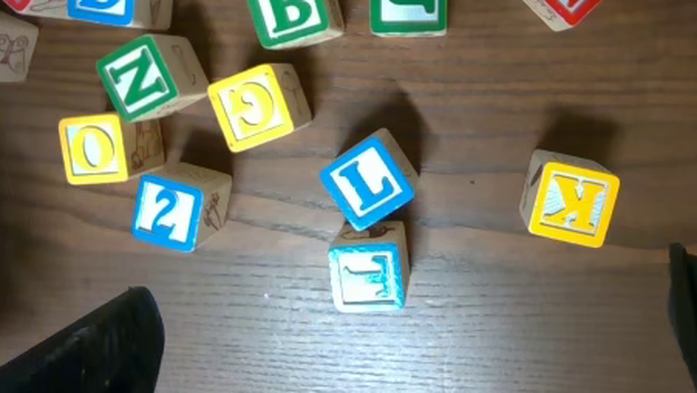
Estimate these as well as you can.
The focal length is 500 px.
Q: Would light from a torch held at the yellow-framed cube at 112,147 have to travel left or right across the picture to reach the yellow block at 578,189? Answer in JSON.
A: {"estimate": "right"}
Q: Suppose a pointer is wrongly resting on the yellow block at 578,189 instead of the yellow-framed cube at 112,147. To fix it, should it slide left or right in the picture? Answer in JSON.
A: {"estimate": "left"}
